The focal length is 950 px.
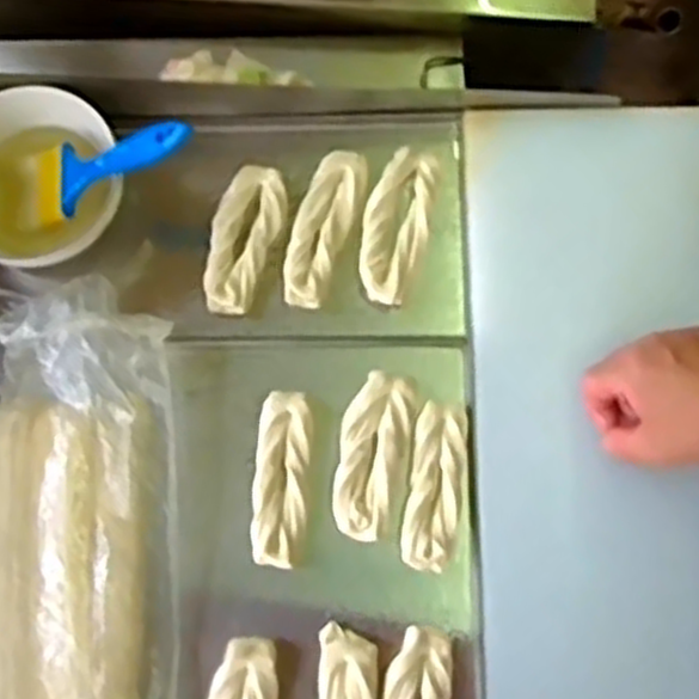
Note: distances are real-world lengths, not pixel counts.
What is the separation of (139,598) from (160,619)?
21 millimetres

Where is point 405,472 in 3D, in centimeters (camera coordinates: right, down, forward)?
(3.9, 8.6, 65.9)

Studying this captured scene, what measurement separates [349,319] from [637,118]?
10.58 inches

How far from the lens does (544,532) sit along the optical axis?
2.167 ft

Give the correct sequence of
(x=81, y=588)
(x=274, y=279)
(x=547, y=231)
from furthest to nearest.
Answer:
(x=547, y=231)
(x=274, y=279)
(x=81, y=588)

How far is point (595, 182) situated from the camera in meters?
0.767

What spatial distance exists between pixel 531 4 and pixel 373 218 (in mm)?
234

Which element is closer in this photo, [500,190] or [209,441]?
[209,441]

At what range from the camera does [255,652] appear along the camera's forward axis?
637 mm

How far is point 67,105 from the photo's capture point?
0.675m

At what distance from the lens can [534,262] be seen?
79.9 cm

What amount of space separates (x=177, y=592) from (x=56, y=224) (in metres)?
0.276

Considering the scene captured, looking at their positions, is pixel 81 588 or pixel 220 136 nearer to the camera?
pixel 81 588

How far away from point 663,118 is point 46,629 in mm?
587

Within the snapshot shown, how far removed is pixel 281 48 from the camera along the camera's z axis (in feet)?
2.709

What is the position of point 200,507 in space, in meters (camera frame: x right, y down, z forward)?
(-0.105, 0.111, 0.659)

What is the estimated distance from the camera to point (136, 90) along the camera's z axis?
700 mm

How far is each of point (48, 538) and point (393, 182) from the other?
0.361m

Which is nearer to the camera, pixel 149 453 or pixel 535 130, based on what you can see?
pixel 149 453

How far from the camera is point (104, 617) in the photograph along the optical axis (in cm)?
62.9

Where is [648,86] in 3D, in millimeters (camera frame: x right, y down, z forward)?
(516, -455, 1677)

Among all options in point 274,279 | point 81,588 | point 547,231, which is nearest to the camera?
point 81,588

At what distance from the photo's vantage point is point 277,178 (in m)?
0.713
